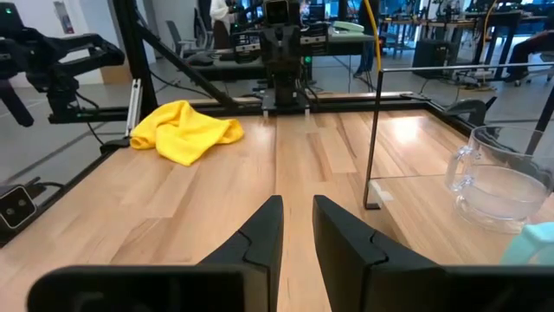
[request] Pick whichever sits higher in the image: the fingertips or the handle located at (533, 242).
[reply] the fingertips
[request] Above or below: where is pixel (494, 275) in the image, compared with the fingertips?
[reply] below
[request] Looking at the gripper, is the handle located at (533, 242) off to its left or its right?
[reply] right
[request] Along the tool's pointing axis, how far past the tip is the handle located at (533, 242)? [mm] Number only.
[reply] 63
